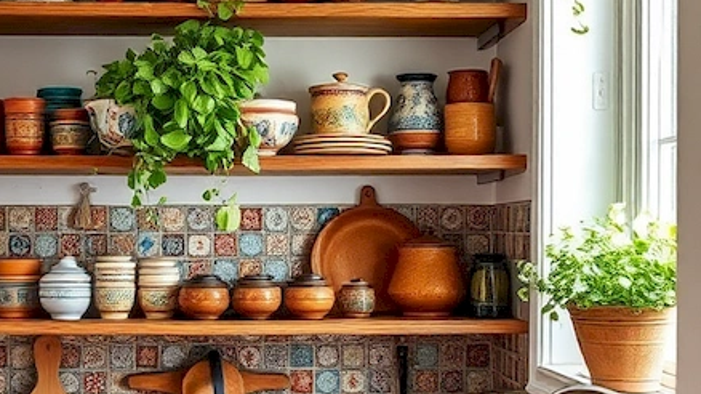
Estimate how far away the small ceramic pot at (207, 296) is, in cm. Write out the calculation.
Opposite edges: (177, 297), (230, 297)
True size: about 12.4 cm
Size in pixels = 230 - 177 = 53 px
Focal length: about 1310 px
Distance from the camera = focal length * true size / size in pixels = 1310 * 12.4 / 53 = 306.5 cm
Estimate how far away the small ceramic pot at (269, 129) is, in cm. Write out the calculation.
Opposite edges: (269, 98), (269, 156)
True size: about 13.1 cm
Size in pixels = 156 - 98 = 58 px
Distance from the camera = focal length * true size / size in pixels = 1310 * 13.1 / 58 = 295.9 cm
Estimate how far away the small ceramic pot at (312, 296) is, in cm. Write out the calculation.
Opposite edges: (283, 296), (335, 296)
True size: about 12.0 cm
Size in pixels = 335 - 283 = 52 px
Distance from the camera = focal length * true size / size in pixels = 1310 * 12.0 / 52 = 302.3 cm
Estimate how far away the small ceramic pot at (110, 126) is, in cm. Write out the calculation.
Opposite edges: (110, 99), (110, 153)
True size: about 12.1 cm
Size in pixels = 153 - 99 = 54 px
Distance from the camera = focal length * true size / size in pixels = 1310 * 12.1 / 54 = 293.5 cm
